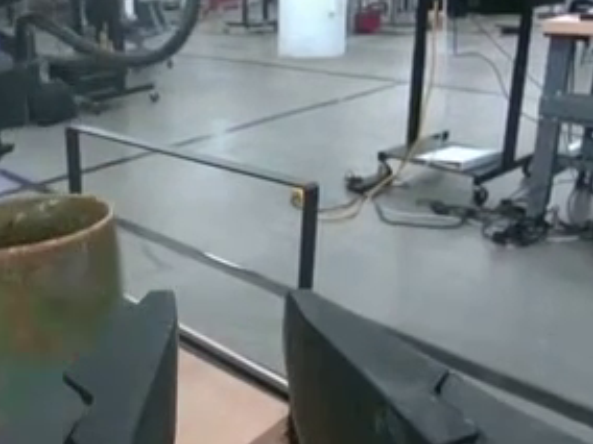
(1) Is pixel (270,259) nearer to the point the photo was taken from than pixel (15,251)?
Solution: no
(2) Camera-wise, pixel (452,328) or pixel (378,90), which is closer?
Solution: pixel (452,328)
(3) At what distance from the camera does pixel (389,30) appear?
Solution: approximately 6.45 m
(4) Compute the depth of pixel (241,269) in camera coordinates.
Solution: approximately 2.58 m
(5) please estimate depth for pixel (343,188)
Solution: approximately 3.37 m
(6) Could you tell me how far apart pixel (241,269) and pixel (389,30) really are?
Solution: approximately 4.46 m
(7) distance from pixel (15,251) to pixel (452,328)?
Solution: approximately 2.09 m
